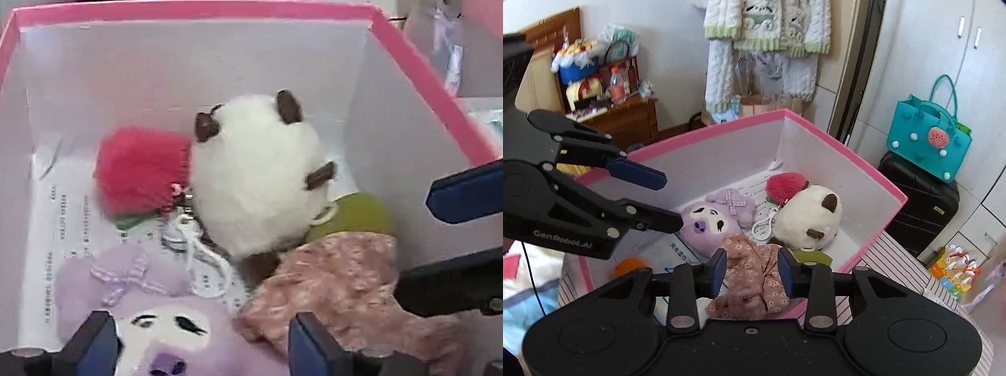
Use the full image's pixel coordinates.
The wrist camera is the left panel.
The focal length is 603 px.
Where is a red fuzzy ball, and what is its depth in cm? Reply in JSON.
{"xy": [141, 169], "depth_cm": 31.6}
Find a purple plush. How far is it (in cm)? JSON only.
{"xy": [186, 350], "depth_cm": 23.2}
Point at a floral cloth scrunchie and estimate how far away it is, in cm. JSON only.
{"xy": [347, 294], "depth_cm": 23.7}
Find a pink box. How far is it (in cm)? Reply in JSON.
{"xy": [194, 12], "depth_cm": 31.3}
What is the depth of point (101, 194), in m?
0.315
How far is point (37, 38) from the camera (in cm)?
30.8
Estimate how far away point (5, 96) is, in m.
0.272
